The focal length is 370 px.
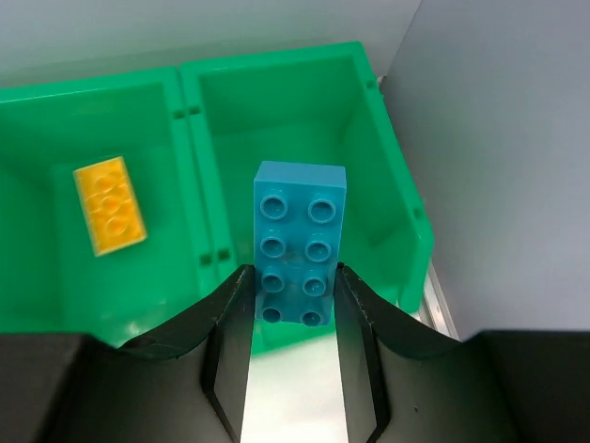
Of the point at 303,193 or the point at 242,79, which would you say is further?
the point at 242,79

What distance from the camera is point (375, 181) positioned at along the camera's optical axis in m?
0.25

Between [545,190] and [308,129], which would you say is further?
[308,129]

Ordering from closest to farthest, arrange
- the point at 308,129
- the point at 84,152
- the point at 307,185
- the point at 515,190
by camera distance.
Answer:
the point at 307,185 < the point at 515,190 < the point at 84,152 < the point at 308,129

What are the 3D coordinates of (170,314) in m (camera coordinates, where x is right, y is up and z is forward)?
(-0.085, -0.064, 0.252)

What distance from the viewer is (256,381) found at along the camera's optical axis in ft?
0.82

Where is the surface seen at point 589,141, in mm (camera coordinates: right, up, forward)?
(134, 36, 167)

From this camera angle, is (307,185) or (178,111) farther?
(178,111)

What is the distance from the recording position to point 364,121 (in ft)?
0.81

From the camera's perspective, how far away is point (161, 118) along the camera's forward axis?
0.25 meters

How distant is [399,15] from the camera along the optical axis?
264mm

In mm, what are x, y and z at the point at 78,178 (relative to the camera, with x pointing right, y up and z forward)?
(-149, 30, 252)

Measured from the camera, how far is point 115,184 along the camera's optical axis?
0.838 feet

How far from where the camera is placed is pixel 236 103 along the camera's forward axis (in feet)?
0.85

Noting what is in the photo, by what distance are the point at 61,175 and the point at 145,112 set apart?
0.09 meters

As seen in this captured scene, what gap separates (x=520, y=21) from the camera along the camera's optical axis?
0.616ft

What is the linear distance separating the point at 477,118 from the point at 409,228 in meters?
0.09

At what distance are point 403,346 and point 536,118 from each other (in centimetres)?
17.8

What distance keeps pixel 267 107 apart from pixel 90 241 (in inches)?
6.27

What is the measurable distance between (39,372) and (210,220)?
166mm

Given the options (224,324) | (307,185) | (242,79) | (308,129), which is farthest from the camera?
(308,129)

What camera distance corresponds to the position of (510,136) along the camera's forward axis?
210mm

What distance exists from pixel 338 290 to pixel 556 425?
3.79 inches
